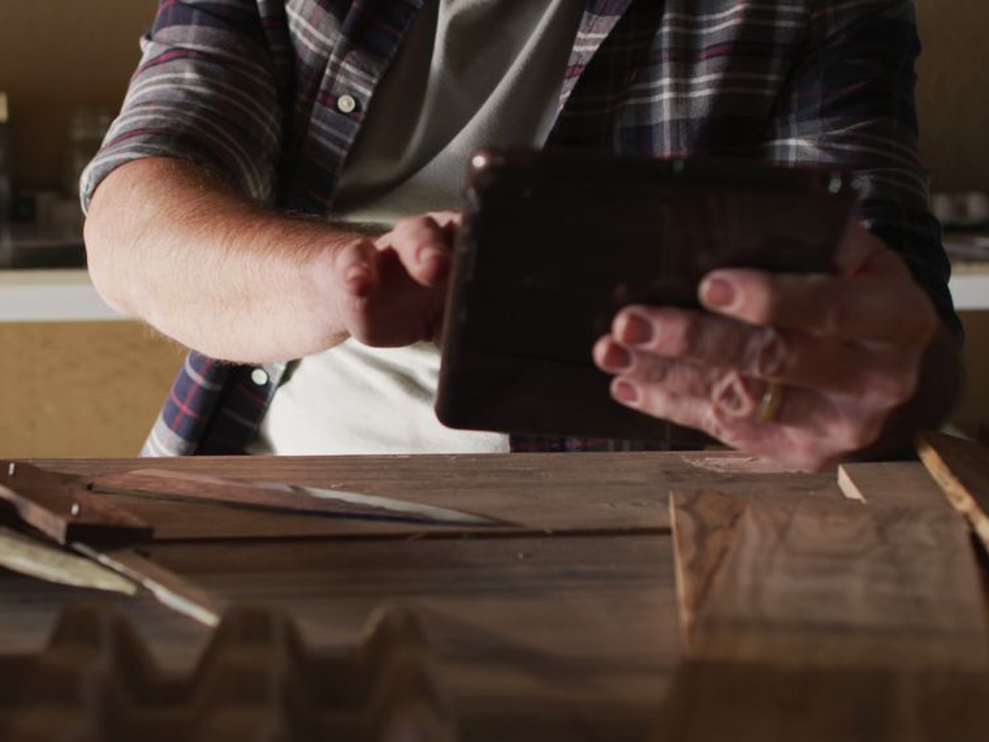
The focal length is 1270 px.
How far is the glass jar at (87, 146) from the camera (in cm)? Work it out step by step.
Edge pixels: (107, 109), (67, 194)
True size ~ 16.4 cm
Apparent size = sqrt((107 - 67)**2 + (194 - 109)**2) = 94 px
Distance from the camera = focal length * true size / apparent size = 1270 * 16.4 / 94 = 221.6 cm
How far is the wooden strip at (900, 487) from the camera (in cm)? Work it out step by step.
Edge pixels: (836, 480), (939, 485)
True size ~ 5.6 cm
Apparent size = sqrt((939 - 836)**2 + (485 - 480)**2) = 103 px
Distance from the camera = focal length * true size / apparent size = 1270 * 5.6 / 103 = 69.0 cm
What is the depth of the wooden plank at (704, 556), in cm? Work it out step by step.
Edge pixels: (679, 490), (689, 643)
True size ~ 7.3 cm
Apparent size = sqrt((689 - 679)**2 + (643 - 490)**2) = 153 px
Distance from the camera = focal length * true size / apparent size = 1270 * 7.3 / 153 = 60.6 cm
